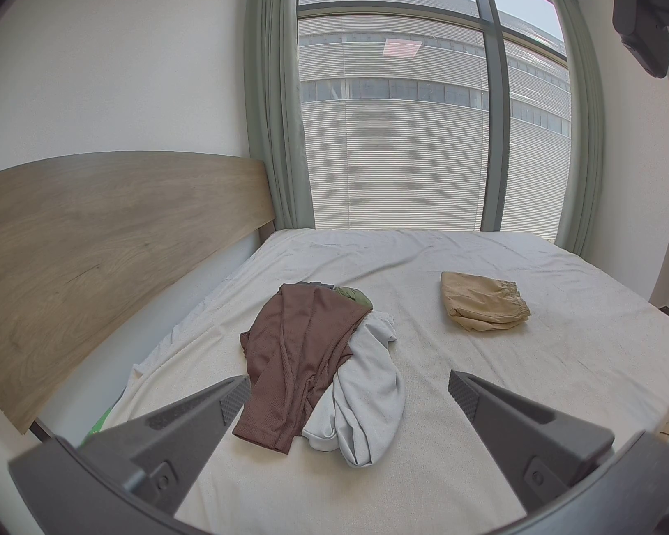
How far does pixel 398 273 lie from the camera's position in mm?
765

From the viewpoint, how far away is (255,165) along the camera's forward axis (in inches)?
45.16

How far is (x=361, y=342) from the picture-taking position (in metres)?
0.414

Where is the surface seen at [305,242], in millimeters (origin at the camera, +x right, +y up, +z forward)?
(-156, 139, 1153)

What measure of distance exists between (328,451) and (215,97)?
133.6cm

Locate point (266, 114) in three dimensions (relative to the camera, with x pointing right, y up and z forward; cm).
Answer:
(-42.8, 94.0, 111.3)

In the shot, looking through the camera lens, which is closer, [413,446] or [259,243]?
[413,446]

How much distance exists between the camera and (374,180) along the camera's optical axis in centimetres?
139.8

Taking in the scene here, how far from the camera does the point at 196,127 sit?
69.4cm

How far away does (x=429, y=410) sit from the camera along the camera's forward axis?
296 millimetres

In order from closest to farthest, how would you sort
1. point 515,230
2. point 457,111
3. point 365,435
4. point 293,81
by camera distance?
point 365,435
point 293,81
point 457,111
point 515,230

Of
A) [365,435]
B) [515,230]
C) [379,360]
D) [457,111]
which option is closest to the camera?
[365,435]

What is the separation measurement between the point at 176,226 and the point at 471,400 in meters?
0.776

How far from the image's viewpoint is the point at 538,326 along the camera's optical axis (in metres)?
0.421

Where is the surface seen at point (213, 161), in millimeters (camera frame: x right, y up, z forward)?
(-507, 443, 772)

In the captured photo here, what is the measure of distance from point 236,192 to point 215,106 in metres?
0.445

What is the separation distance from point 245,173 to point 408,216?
43.19 inches

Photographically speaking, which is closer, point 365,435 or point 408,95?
point 365,435

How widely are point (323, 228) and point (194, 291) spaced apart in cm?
100.6

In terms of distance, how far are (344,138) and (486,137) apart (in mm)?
1070

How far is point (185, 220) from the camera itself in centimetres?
61.7

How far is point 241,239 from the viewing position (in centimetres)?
104.3

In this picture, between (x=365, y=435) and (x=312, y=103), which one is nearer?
(x=365, y=435)
